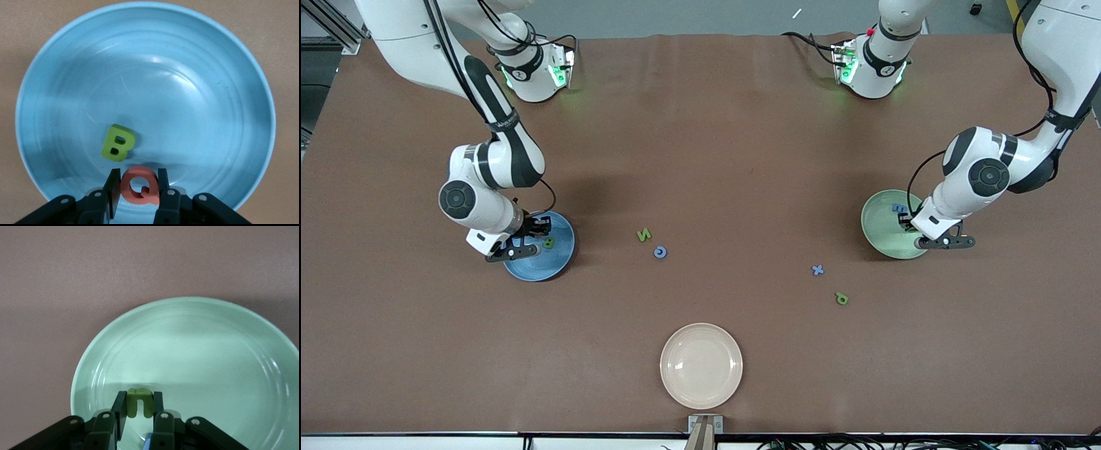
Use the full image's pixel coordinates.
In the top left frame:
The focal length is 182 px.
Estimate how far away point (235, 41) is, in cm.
11.5
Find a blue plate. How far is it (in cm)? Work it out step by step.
Location: (56, 84)
Opposite edges: (18, 96), (275, 110)
Span in the image = √((275 − 18)² + (110 − 96)²) = 257 px
Actual span ≈ 18.3 cm
Depth = focal length × actual span ÷ span in the image = 182 × 18.3 ÷ 257 = 13.0 cm
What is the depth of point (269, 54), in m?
0.144
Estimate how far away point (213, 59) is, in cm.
13.5
